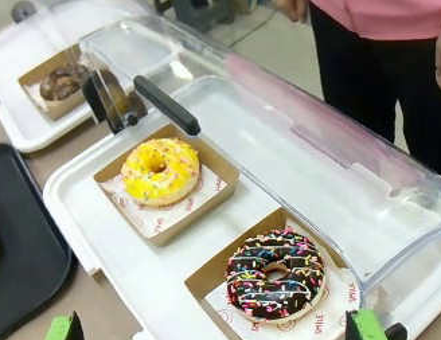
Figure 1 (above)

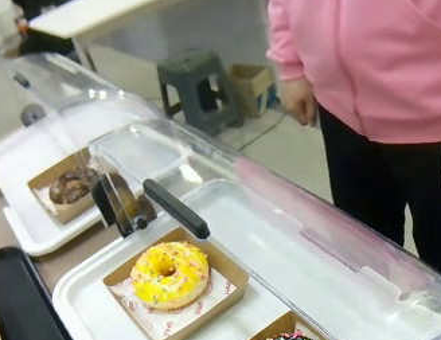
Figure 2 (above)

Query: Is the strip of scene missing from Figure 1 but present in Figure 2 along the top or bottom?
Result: top
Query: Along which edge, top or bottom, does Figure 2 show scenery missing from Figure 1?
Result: top
